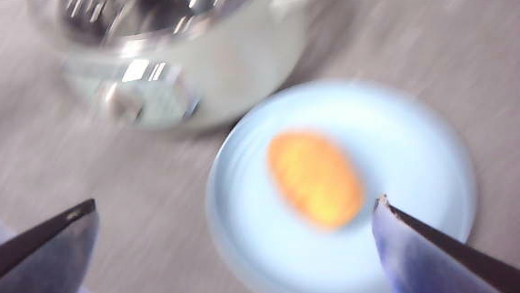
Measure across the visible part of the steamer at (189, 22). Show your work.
Actual size ≈ 24.1 cm
Edge pixels: (34, 22), (306, 22)
Size in the image = 306 - 34 = 272 px
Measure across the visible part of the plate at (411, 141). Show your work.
Actual size ≈ 22.3 cm
Edge pixels: (242, 282), (429, 110)
Size in the image = √((429 - 242)² + (282 - 110)²) = 254 px
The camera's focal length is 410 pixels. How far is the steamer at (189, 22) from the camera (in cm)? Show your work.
Depth = focal length × actual size / size in the image = 410 × 24.1 / 272 = 36.3 cm
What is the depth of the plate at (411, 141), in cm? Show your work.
Depth = focal length × actual size / size in the image = 410 × 22.3 / 254 = 36.0 cm
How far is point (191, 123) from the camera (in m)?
0.376
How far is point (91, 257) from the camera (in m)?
0.110
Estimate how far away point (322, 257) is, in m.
0.317
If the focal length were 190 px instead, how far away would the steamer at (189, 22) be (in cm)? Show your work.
Depth = focal length × actual size / size in the image = 190 × 24.1 / 272 = 16.8 cm
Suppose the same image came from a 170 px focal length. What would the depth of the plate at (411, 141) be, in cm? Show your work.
Depth = focal length × actual size / size in the image = 170 × 22.3 / 254 = 14.9 cm
